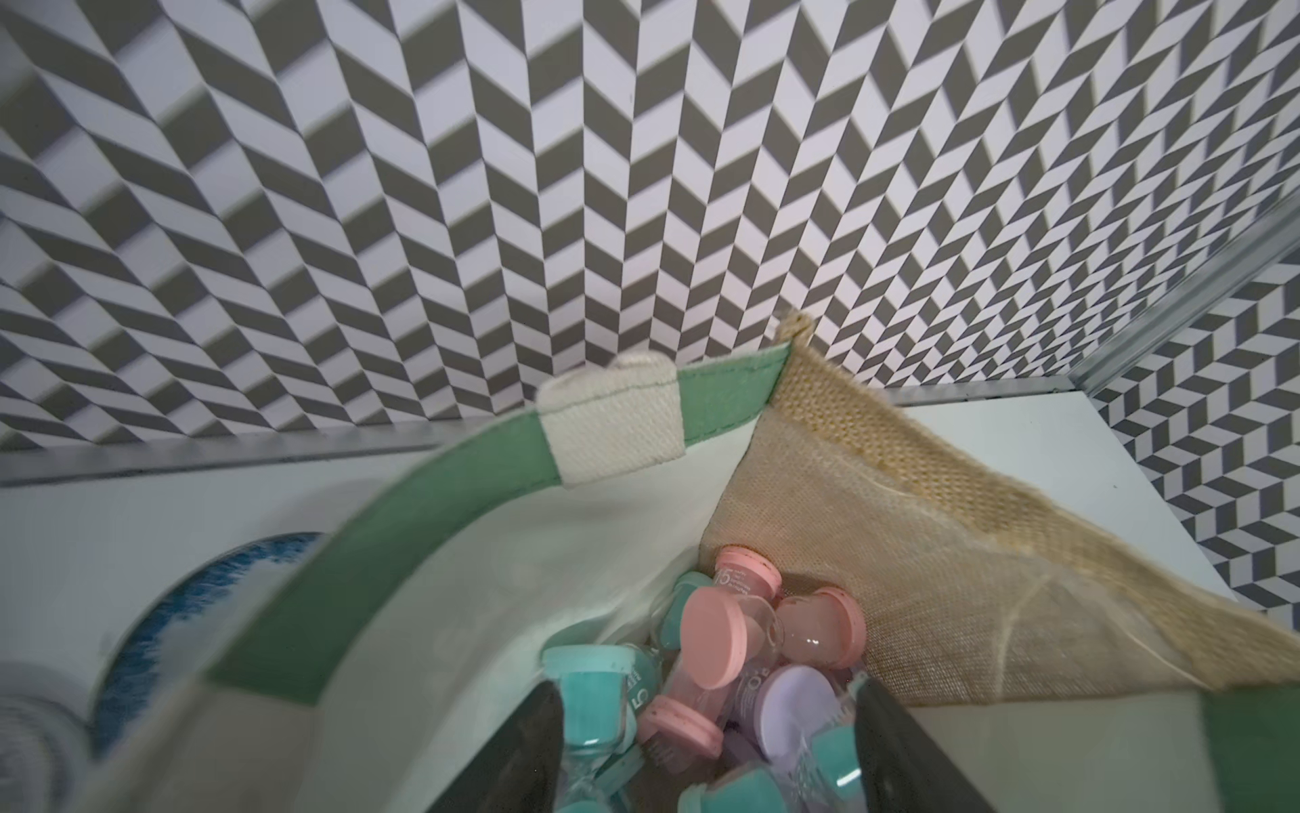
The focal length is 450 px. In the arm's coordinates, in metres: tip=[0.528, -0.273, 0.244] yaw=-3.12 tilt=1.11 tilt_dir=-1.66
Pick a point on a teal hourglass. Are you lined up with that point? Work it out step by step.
Teal hourglass: pixel (595, 696)
Where the gripper would land if lowered straight down: (610, 732)
Gap right in the picture ≈ -0.009 m
Gap up in the picture ≈ 0.012 m
Picture right, in the arm's axes = (cos(yaw), sin(yaw)) = (cos(-3.12), sin(-3.12)) = (-1.000, -0.022)
Picture up, in the arm's axes = (-sin(yaw), cos(yaw)) = (0.022, -1.000)
Move = gap right · picture right + gap up · picture up = -0.009 · (-1.000, -0.022) + 0.012 · (0.022, -1.000) = (0.009, -0.012) m
Goal = tip + move = (0.528, -0.273) + (0.009, -0.012) = (0.537, -0.285) m
Length of the move = √(0.009² + (-0.012)²) = 0.015 m
Lined up (within 0.02 m)? 0.015 < 0.02, so yes
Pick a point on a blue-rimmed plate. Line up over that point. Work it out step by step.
Blue-rimmed plate: pixel (177, 618)
Where the gripper would land if lowered straight down: (610, 732)
Gap right in the picture ≈ -0.227 m
Gap up in the picture ≈ 0.049 m
Picture right, in the arm's axes = (cos(yaw), sin(yaw)) = (cos(-3.12), sin(-3.12)) = (-1.000, -0.022)
Picture up, in the arm's axes = (-sin(yaw), cos(yaw)) = (0.022, -1.000)
Move = gap right · picture right + gap up · picture up = -0.227 · (-1.000, -0.022) + 0.049 · (0.022, -1.000) = (0.228, -0.044) m
Goal = tip + move = (0.528, -0.273) + (0.228, -0.044) = (0.756, -0.317) m
Length of the move = √(0.228² + (-0.044)²) = 0.232 m
Already lined up (within 0.02 m)? 0.232 ≥ 0.02, so no
